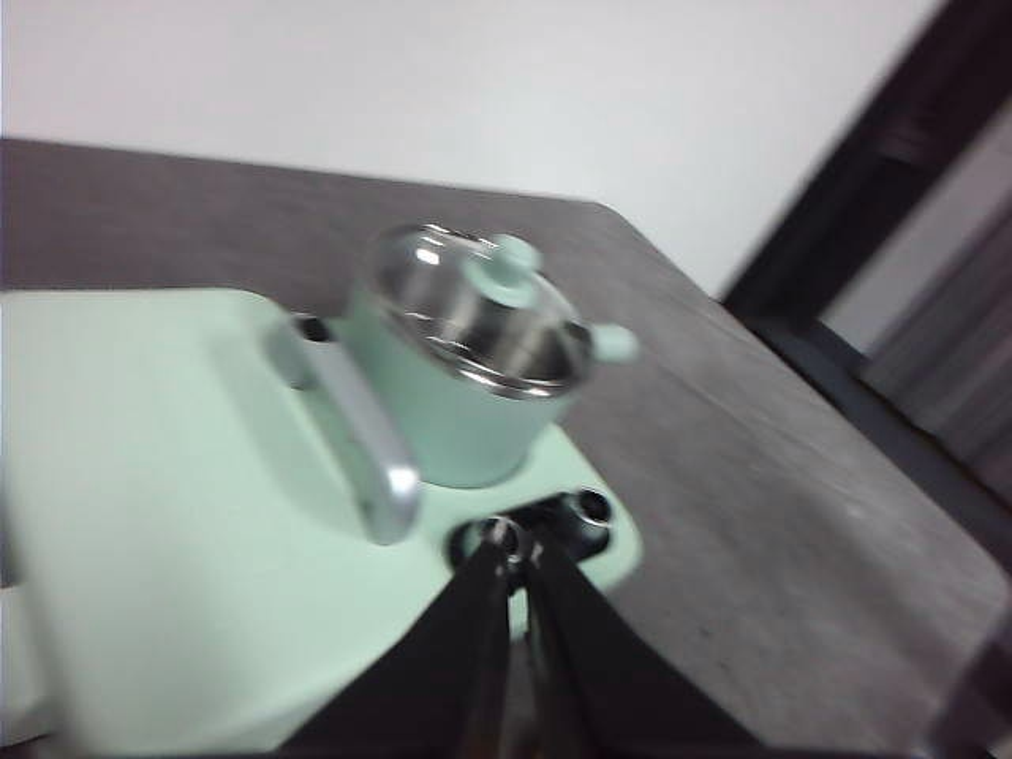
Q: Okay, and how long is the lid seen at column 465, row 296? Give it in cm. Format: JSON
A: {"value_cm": 15.6}
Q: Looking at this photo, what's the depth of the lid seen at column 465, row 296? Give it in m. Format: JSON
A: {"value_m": 0.457}
